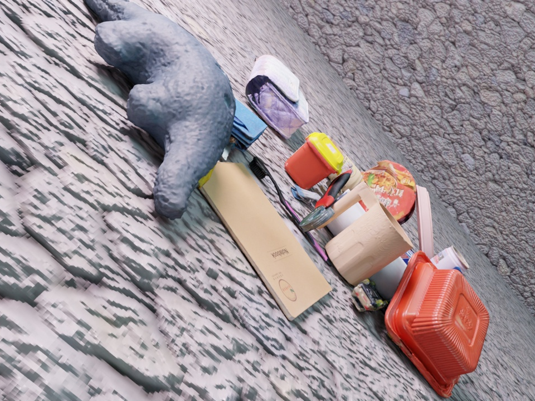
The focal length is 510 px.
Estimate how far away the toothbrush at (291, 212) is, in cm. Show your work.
Edges: (252, 158), (327, 262)
True span parallel to the image plane ~ 18.1 cm
Span in the image = sqrt((327 - 252)**2 + (262 - 158)**2) = 128 px
Depth = focal length * true span / span in the image = 510 * 18.1 / 128 = 72.1 cm
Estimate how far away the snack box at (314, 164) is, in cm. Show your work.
Edges: (292, 179), (335, 144)
True span parallel to the image plane ~ 9.4 cm
Span in the image = sqrt((335 - 292)**2 + (179 - 144)**2) = 55 px
Depth = focal length * true span / span in the image = 510 * 9.4 / 55 = 87.2 cm
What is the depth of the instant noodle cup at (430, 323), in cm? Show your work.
Edges: (402, 276), (476, 365)
True span parallel to the image plane ~ 17.6 cm
Span in the image = sqrt((476 - 402)**2 + (365 - 276)**2) = 116 px
Depth = focal length * true span / span in the image = 510 * 17.6 / 116 = 77.4 cm
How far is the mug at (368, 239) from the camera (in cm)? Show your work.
Edges: (337, 201), (383, 268)
True span parallel to the image plane ~ 12.0 cm
Span in the image = sqrt((383 - 337)**2 + (268 - 201)**2) = 81 px
Depth = focal length * true span / span in the image = 510 * 12.0 / 81 = 75.6 cm
